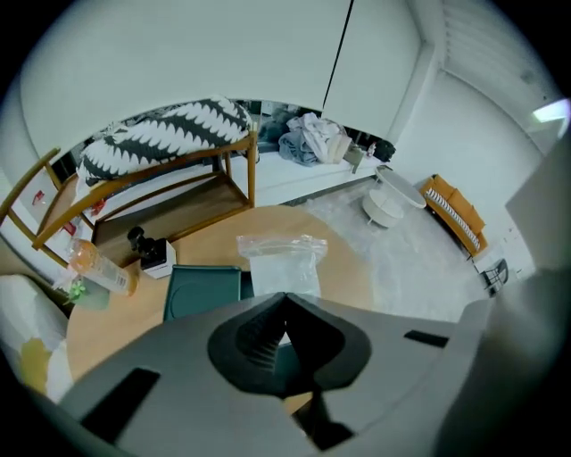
[INFO] viewer distance to the round wooden table @ [352, 263]: 0.391 m
[INFO] the dark green container @ [200, 290] camera distance: 0.208 m
[INFO] the spot at pixel [264, 220] depth from viewpoint: 0.420 m
[INFO] Distance (the dark green container @ [200, 290], the round wooden table @ [352, 263]): 0.407 m
[INFO] the spot at pixel [350, 190] or the spot at pixel [360, 254] farther away: the spot at pixel [350, 190]
[INFO] the spot at pixel [358, 220] depth (from camera): 1.254 m
[INFO] depth at the spot at pixel [225, 283]: 0.225 m
[INFO] the spot at pixel [365, 138] camera depth: 1.513 m
